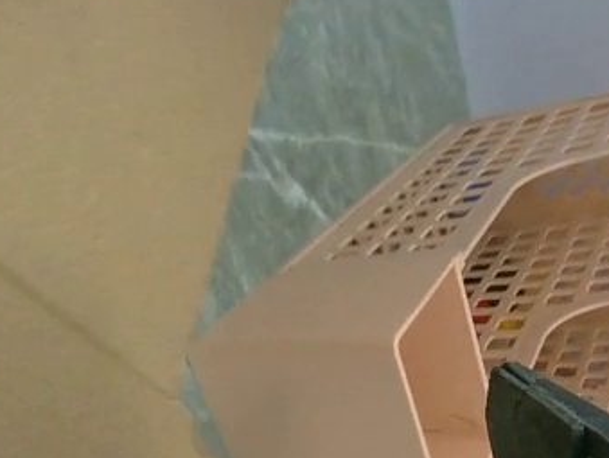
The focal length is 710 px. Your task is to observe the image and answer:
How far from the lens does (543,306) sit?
0.389m

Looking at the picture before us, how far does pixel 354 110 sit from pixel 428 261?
153 mm

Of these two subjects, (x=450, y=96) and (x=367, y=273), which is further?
(x=450, y=96)

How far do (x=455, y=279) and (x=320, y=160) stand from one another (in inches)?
4.73

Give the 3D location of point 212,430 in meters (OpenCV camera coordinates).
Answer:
(-0.036, 0.079, 0.271)

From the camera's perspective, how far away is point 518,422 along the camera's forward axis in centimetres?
12.4

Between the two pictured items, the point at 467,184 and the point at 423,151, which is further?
the point at 423,151

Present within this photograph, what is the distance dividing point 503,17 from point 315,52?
0.792ft

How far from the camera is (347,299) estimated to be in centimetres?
26.0

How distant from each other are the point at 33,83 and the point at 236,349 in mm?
135

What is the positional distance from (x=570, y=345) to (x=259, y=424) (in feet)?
1.022

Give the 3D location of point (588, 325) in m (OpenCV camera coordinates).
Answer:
(0.207, 0.071, 0.509)

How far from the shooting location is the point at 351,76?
402mm

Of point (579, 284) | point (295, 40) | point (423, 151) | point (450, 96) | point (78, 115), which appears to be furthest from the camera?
point (450, 96)

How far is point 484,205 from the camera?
321 mm

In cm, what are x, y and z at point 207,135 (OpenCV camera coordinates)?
(-2.6, -2.5, 19.3)

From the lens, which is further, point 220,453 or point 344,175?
point 344,175

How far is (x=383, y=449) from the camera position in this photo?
0.236 meters

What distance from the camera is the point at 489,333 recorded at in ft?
1.236

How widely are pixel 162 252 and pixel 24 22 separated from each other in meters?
0.057

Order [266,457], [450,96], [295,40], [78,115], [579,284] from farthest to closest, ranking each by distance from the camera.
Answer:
1. [450,96]
2. [579,284]
3. [295,40]
4. [266,457]
5. [78,115]

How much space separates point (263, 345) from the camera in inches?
9.78

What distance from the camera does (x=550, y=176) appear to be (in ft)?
1.629
